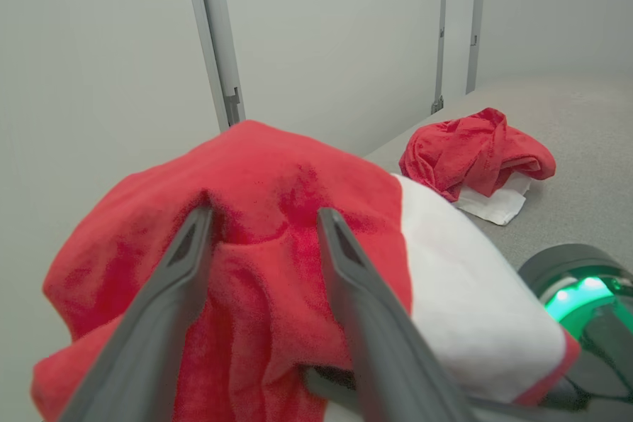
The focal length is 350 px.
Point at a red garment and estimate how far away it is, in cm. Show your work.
Pixel: (469, 150)
Endpoints: (464, 118), (486, 196)
Size in the image = √((486 - 464)² + (196 - 118)²) = 81 px
True size ≈ 10.4 cm
Depth = focal length × true size / size in the image = 350 × 10.4 / 81 = 44.9 cm
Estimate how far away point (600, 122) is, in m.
0.62
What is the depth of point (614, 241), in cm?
35.5
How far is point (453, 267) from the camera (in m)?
0.10
